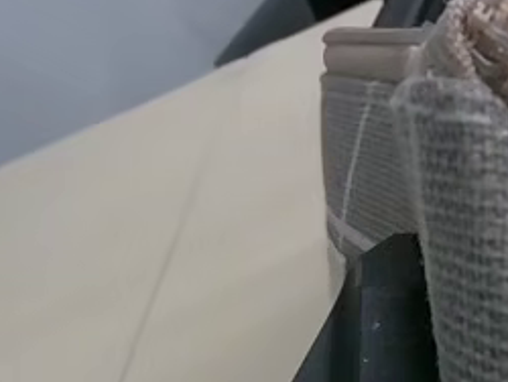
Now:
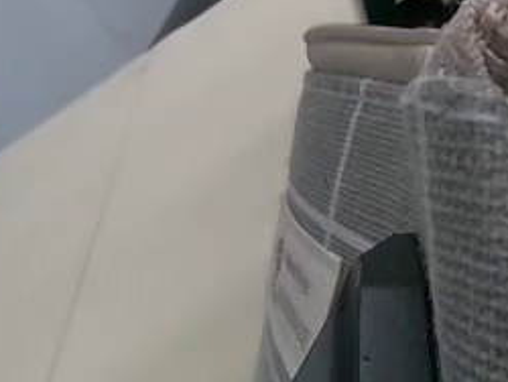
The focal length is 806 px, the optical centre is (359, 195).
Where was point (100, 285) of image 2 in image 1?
[185, 276]
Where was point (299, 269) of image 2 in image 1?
hidden
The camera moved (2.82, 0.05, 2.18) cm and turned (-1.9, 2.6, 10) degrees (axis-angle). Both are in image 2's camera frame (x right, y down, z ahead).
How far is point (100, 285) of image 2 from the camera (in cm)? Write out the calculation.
In image 1: (185, 276)
Lens distortion: small
Corrected for the turn = (185, 276) rotated by (1.9, -2.6, -10) degrees = (162, 282)
Parallax in x = 162 − 100 = 62 px
Pixels from centre = 162 − 359 = -197 px
Depth = (focal length × move right − pixels from centre × move ahead) ÷ parallax = (806 × 2.82 − (-197) × 2.18) ÷ 62 = (2272.92 − (-429.46)) ÷ 62 = 2702.38 ÷ 62 = 43.6 cm
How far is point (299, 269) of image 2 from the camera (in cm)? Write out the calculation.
In image 1: hidden, so can't triangulate
Estimated depth ≈ 15.8 cm
